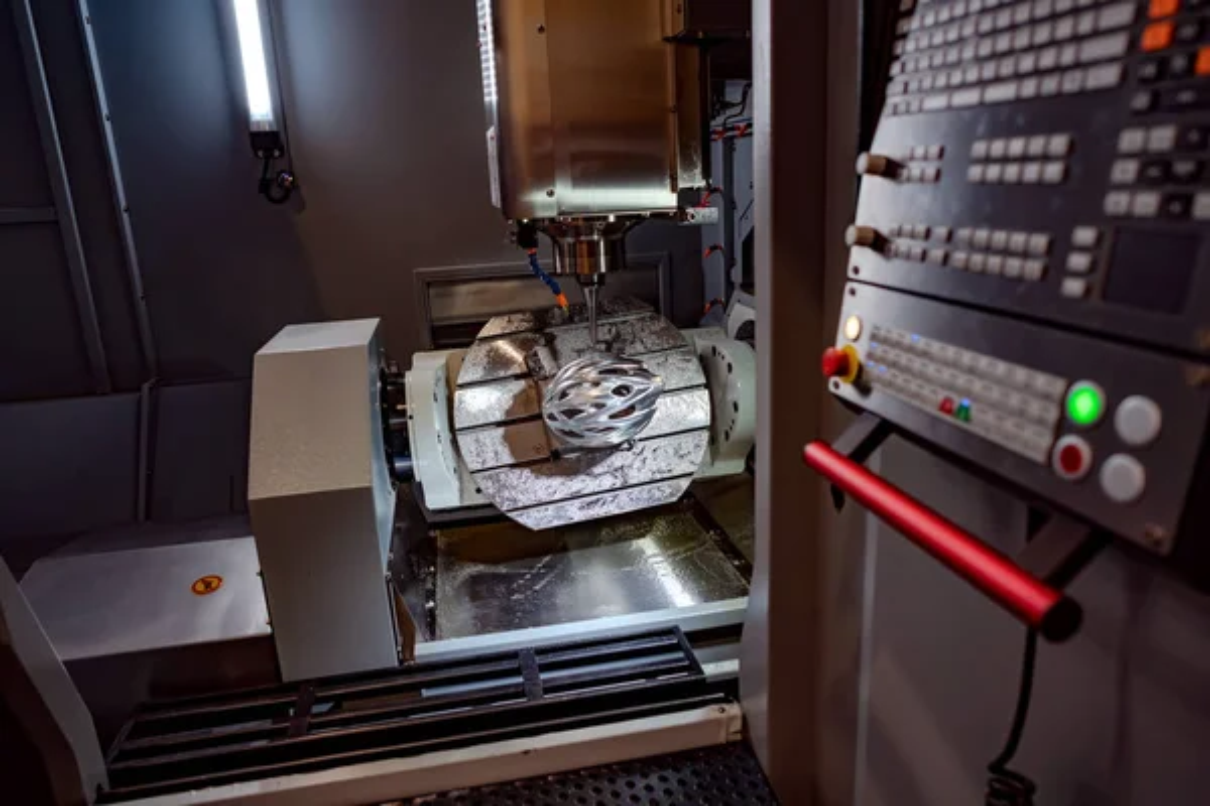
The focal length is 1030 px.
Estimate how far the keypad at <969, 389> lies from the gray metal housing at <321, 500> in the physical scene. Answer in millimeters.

1269 mm

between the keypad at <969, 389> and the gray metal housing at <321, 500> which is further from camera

the gray metal housing

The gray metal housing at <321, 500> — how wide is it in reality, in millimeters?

285 mm

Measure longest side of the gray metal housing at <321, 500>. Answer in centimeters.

68.0 cm

